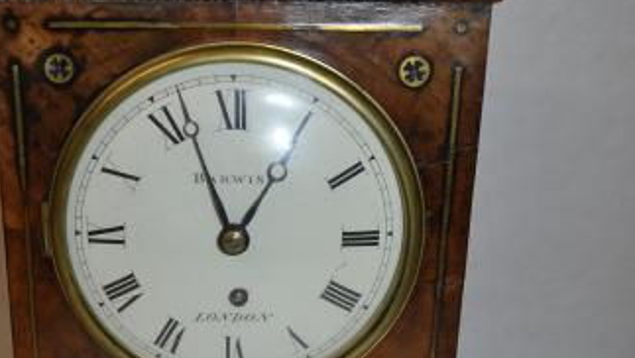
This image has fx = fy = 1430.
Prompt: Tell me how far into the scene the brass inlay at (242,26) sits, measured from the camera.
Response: Roughly 0.761 metres

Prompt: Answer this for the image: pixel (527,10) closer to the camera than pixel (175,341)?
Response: No

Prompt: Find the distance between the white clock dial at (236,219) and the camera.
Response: Roughly 0.790 metres

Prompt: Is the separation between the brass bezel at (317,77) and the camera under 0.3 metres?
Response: No

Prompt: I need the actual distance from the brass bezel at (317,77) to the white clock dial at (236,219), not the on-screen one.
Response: Roughly 0.090 metres

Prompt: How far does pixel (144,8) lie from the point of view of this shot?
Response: Roughly 0.760 metres

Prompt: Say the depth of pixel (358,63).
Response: Roughly 0.768 metres

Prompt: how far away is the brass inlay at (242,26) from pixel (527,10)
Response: Roughly 0.335 metres

